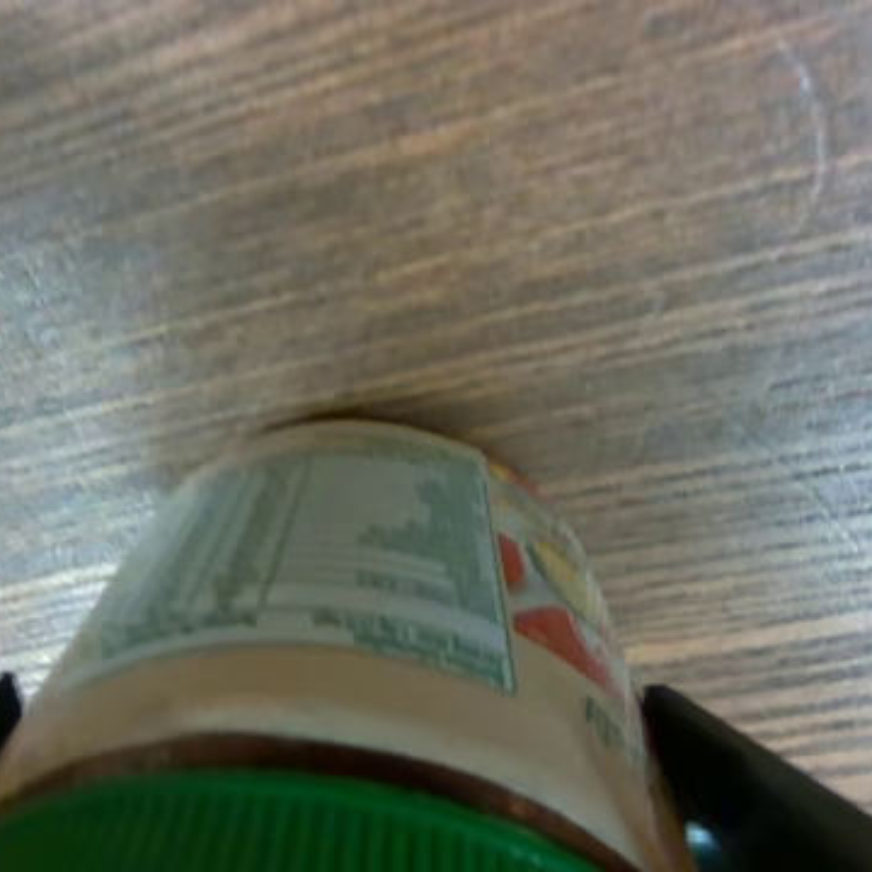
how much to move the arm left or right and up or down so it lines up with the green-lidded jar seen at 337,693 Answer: right by 0.1in / up by 1.0in
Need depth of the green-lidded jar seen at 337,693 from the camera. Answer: roughly 2.5in
